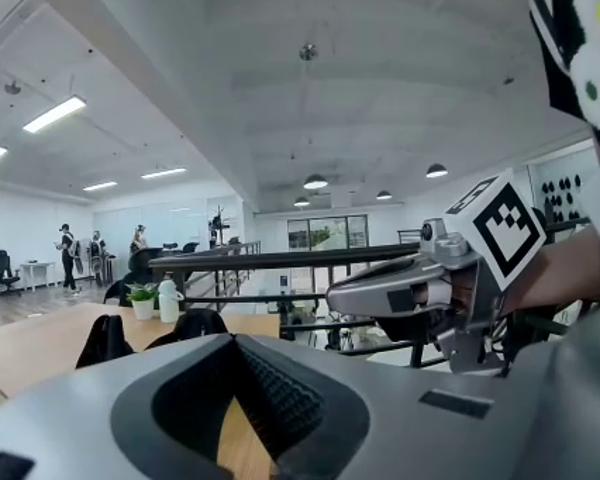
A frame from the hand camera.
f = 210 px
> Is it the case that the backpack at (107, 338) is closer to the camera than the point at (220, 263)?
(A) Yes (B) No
(A)
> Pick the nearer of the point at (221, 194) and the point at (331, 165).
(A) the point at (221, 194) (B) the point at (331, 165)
(A)
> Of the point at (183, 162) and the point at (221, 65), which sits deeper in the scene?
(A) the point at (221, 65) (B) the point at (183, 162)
(B)
